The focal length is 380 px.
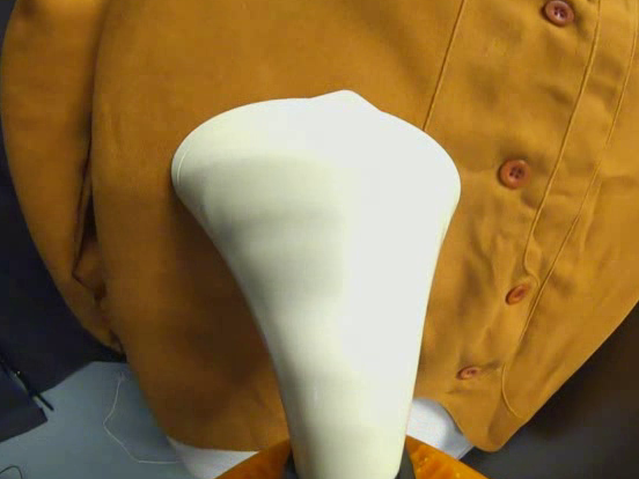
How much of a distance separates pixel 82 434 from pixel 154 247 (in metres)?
1.34

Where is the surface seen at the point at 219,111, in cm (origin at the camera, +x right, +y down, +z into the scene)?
(-3.7, -5.5, 12.9)

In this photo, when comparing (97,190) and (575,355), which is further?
(575,355)

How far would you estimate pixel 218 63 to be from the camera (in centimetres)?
11.9

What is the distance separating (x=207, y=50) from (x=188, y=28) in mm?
13

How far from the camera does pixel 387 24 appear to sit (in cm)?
12.0

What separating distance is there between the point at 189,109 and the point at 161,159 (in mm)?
24

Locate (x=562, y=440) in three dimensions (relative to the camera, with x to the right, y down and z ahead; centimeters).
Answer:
(21.7, 20.1, 24.1)

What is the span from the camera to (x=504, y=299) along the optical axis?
0.20 m

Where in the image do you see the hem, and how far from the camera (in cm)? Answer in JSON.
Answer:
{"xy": [203, 432], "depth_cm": 23.9}

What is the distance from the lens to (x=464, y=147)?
0.503 ft

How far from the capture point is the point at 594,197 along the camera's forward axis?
0.17 metres

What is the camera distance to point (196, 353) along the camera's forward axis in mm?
193

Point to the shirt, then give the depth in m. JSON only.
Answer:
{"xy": [321, 5], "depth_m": 0.112}

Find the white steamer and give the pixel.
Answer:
(324, 292)

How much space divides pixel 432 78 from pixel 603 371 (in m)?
0.29

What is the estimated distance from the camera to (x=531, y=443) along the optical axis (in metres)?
0.27

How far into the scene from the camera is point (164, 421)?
0.23m

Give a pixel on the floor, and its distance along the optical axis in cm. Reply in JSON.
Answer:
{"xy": [87, 456], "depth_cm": 89.9}

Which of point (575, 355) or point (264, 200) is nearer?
point (264, 200)
